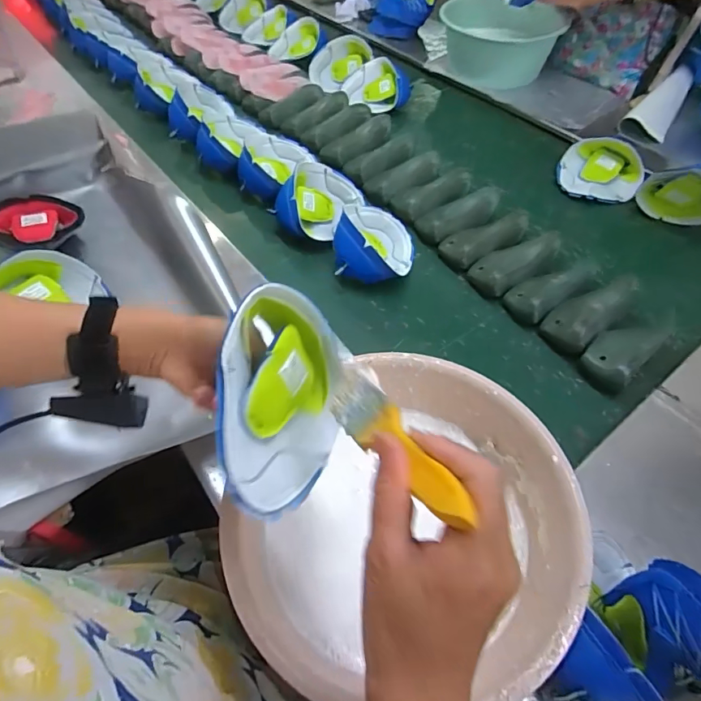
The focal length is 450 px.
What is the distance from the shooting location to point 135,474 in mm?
647

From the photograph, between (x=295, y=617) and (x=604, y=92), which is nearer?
(x=295, y=617)

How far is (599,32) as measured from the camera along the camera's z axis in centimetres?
115.1

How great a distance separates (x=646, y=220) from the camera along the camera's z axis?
89.9cm

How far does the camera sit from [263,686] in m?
0.42

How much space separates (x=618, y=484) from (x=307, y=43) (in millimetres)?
1357

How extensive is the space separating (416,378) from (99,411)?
30.6 cm

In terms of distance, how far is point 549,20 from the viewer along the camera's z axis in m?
1.14

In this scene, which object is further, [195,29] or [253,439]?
[195,29]

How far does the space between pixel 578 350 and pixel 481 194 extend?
363 millimetres

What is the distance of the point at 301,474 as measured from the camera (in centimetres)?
35.0

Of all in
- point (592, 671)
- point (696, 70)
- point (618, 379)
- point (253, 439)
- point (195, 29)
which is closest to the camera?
point (253, 439)

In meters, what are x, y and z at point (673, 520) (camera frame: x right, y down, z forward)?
(0.365, 0.192, 0.512)

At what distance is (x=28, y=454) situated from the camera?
522 mm

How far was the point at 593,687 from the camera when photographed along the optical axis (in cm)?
38.0

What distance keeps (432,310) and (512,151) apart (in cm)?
57.3

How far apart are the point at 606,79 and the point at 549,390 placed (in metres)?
0.99

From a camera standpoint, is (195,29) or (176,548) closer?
(176,548)

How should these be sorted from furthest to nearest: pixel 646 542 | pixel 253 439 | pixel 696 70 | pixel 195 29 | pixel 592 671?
pixel 195 29
pixel 696 70
pixel 646 542
pixel 592 671
pixel 253 439

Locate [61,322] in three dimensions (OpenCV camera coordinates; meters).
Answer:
(-0.222, -0.021, 0.348)

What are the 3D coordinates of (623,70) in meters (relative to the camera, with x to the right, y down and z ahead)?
(0.699, -0.716, 1.162)

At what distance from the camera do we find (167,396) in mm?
570

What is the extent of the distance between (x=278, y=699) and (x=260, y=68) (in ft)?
4.22
